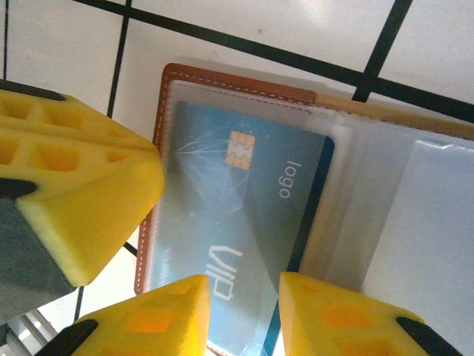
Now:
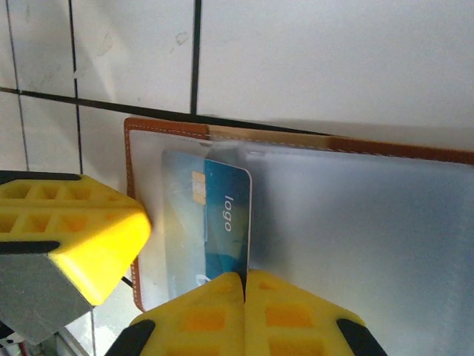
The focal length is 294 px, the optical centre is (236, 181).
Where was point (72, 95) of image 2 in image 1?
[122, 1]
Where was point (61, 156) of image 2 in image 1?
[76, 84]
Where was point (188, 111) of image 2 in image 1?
[362, 69]
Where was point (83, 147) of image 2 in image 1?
[122, 81]
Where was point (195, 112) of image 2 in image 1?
[378, 73]
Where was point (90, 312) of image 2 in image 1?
[79, 291]
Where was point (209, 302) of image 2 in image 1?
on the gripper
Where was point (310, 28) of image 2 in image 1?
out of view
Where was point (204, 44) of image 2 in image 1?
out of view
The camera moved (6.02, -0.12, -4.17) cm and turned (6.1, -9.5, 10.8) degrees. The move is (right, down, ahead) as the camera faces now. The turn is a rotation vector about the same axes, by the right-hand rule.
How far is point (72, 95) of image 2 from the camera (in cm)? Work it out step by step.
Match in image 1: (122, 1)
Lens distortion: small
Corrected for the turn = (122, 1) rotated by (-6.1, 9.5, -10.8) degrees = (154, 67)
Disparity in x = 154 - 72 = 82 px
Pixels from centre = 154 - 236 = -82 px
Depth = (focal length * move right - pixels from centre * move ahead) / disparity = (294 * 6.02 - (-82) * (-4.17)) / 82 = (1769.88 - 341.94) / 82 = 1427.94 / 82 = 17.4 cm
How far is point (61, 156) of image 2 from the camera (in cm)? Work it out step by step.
Match in image 1: (76, 84)
Lens distortion: small
Corrected for the turn = (76, 84) rotated by (-6.1, 9.5, -10.8) degrees = (126, 147)
Disparity in x = 126 - 61 = 65 px
Pixels from centre = 126 - 236 = -110 px
Depth = (focal length * move right - pixels from centre * move ahead) / disparity = (294 * 6.02 - (-110) * (-4.17)) / 65 = (1769.88 - 458.7) / 65 = 1311.18 / 65 = 20.2 cm
